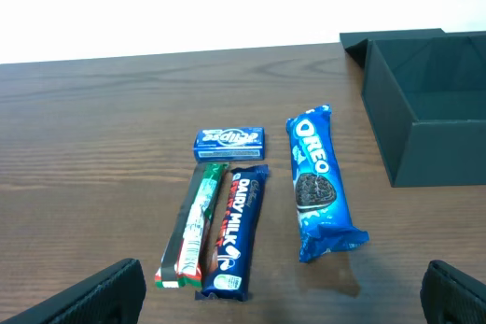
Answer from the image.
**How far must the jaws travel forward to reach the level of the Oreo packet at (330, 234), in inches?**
To be level with the Oreo packet at (330, 234), the gripper must still advance 4.5 in.

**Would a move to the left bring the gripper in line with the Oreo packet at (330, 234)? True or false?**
False.

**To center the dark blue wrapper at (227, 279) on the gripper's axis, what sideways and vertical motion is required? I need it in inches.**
To line the gripper up with the dark blue wrapper at (227, 279) in its own frame, it should move 1.5 in left and 4.0 in down.

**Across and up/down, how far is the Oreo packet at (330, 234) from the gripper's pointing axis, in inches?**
The alignment correction needed for the Oreo packet at (330, 234) in the gripper frame is 1.5 in right and 2.9 in down.

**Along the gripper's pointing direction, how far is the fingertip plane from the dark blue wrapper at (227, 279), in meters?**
Measured along the approach axis, the fingertips are short of the dark blue wrapper at (227, 279) by 0.095 m.

